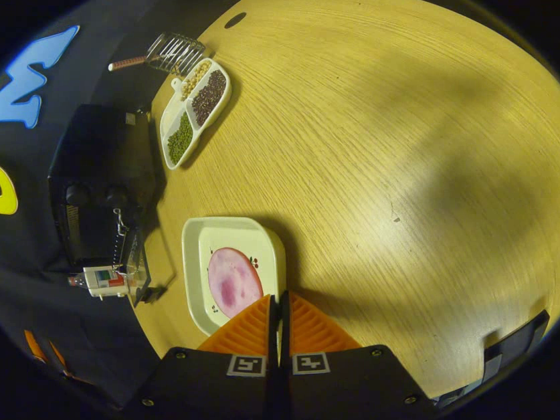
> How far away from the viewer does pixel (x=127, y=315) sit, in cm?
Looks like 86 cm.
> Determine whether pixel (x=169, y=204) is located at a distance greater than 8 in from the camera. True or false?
True.
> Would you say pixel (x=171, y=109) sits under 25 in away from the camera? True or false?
True.
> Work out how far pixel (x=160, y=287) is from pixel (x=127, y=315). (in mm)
It comes to 955 mm.
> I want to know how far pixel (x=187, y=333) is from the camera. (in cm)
Approximately 30 cm.
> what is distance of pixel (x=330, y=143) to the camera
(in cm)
Pixel (x=330, y=143) sits about 15 cm away.
